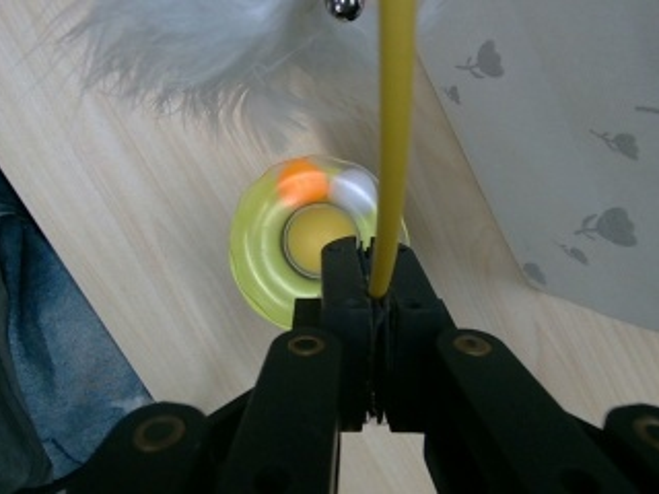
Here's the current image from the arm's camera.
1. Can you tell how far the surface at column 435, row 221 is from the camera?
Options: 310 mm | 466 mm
310 mm
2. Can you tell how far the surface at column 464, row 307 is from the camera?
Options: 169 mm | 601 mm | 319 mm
319 mm
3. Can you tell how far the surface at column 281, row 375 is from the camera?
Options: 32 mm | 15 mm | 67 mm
67 mm
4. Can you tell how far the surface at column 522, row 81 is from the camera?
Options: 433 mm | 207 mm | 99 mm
207 mm
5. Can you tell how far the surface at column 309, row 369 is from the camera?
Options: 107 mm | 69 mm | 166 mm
69 mm
